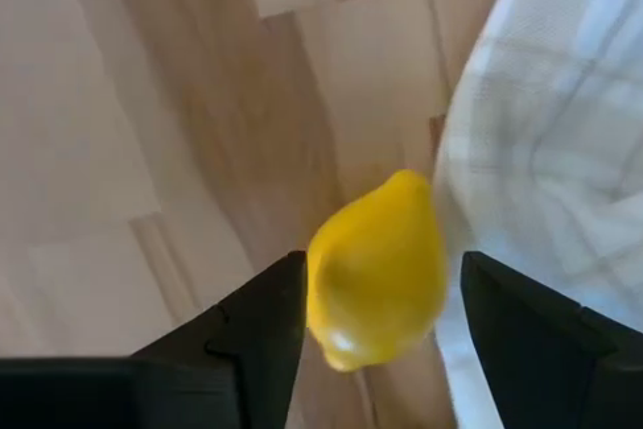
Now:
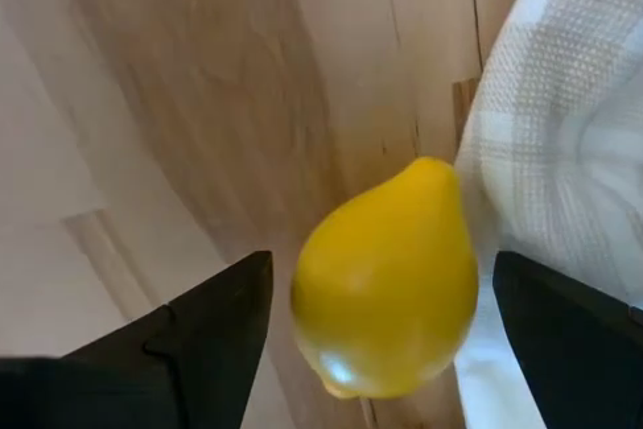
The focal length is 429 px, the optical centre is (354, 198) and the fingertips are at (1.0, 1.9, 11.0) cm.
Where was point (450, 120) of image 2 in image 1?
[427, 146]
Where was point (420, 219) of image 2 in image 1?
[397, 216]
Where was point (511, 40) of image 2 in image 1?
[467, 83]
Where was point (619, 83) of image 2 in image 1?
[555, 114]
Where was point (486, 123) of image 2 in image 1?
[452, 146]
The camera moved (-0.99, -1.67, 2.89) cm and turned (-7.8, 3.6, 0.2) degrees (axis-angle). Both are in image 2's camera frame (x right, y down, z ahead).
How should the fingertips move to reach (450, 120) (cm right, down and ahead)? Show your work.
Match in image 1: (427, 146)
Lens distortion: small
With the camera's turn undone = (427, 146) rotated by (7.8, -3.6, -0.2) degrees = (401, 86)
Shift in x = 401 - 450 = -49 px
Pixels from centre = 401 - 354 = 47 px
Depth = (focal length * move right - pixels from centre * move ahead) / shift = (429 * (-0.99) - 47 * 2.89) / (-49) = (-424.71 - 135.83) / (-49) = -560.54 / (-49) = 11.4 cm
Right of the camera = (x - centre x) * depth / focal length = (450 - 354) * 11.4 / 429 = 2.6 cm
Down from the camera = (y - centre y) * depth / focal length = (120 - 198) * 11.4 / 429 = -2.1 cm
Offset = (right, down, depth) - fingertips = (2.6, -2.1, 11.4) - (1.0, 1.9, 11.0) = (1.6, -4.0, 0.4) cm
Is that point where the fingertips would close? no
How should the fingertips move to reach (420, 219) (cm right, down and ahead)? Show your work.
Match in image 1: (397, 216)
Lens distortion: small
With the camera's turn undone = (397, 216) rotated by (7.8, -3.6, -0.2) degrees = (370, 157)
Shift in y = 157 - 219 = -62 px
Pixels from centre = 157 - 198 = -41 px
Depth = (focal length * move down - pixels from centre * move ahead) / shift = (429 * (-1.67) - (-41) * 2.89) / (-62) = (-716.43 - (-118.49)) / (-62) = -597.94 / (-62) = 9.6 cm
Right of the camera = (x - centre x) * depth / focal length = (420 - 354) * 9.6 / 429 = 1.5 cm
Down from the camera = (y - centre y) * depth / focal length = (219 - 198) * 9.6 / 429 = 0.5 cm
Offset = (right, down, depth) - fingertips = (1.5, 0.5, 9.6) - (1.0, 1.9, 11.0) = (0.5, -1.4, -1.4) cm
Is that point where the fingertips would close? maybe
